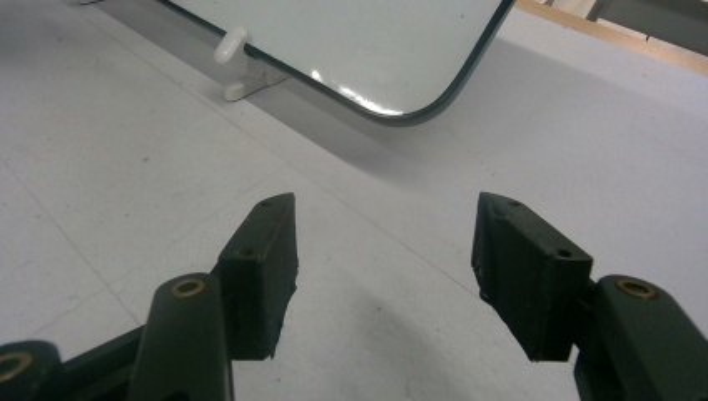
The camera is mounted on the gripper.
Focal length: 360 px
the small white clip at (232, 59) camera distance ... 19.2 cm
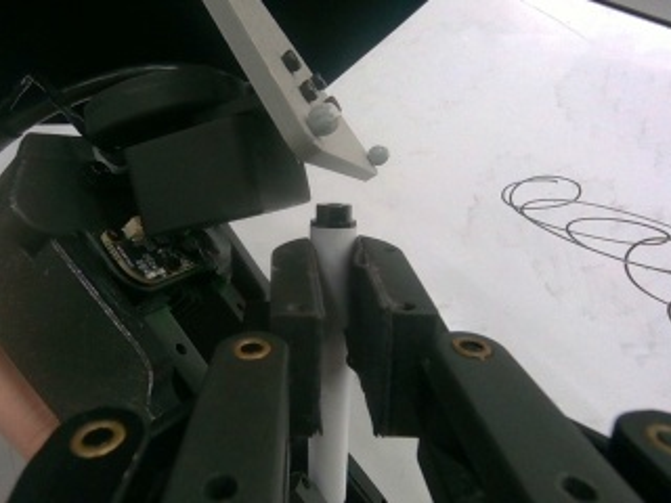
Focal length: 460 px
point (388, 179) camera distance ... 27.0 cm
